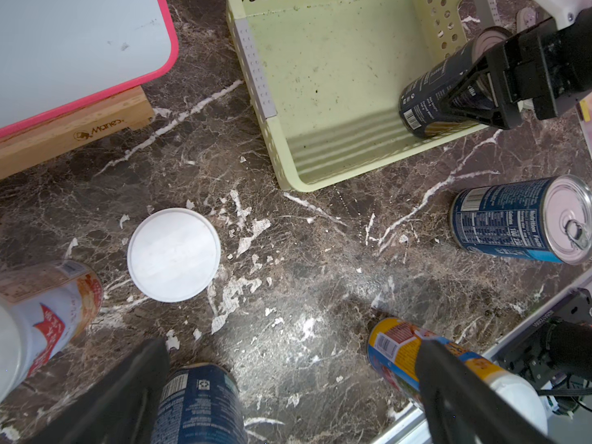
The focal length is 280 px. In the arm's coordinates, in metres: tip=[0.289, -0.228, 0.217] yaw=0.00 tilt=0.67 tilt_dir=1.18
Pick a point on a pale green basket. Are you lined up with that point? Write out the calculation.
Pale green basket: pixel (342, 26)
Where the gripper would land if lowered vertically: (234, 277)
Error right in the picture ≈ 0.124 m
Error up in the picture ≈ 0.286 m
Picture right, in the arm's axes = (cos(yaw), sin(yaw)) = (cos(0.00), sin(0.00)) = (1.000, 0.000)
Picture up, in the arm's axes = (-sin(yaw), cos(yaw)) = (0.000, 1.000)
Move = error right × picture right + error up × picture up = 0.124 × (1.000, 0.000) + 0.286 × (0.000, 1.000) = (0.124, 0.286) m
Target = tip + move = (0.289, -0.228) + (0.124, 0.286) = (0.413, 0.058) m
Distance to move = √(0.124² + 0.286²) = 0.312 m
Lined up (within 0.02 m)? 0.312 ≥ 0.02, so no
